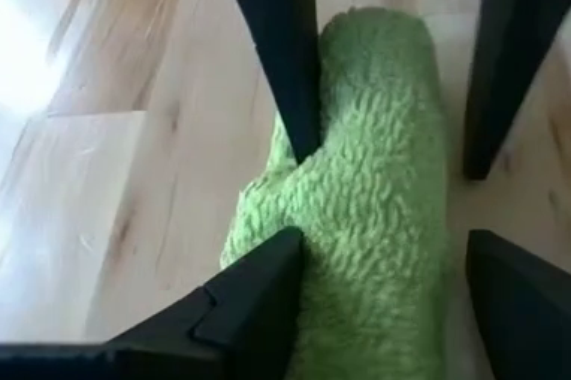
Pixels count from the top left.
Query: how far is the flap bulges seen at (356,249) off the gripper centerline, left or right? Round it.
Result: Left: 1 cm.
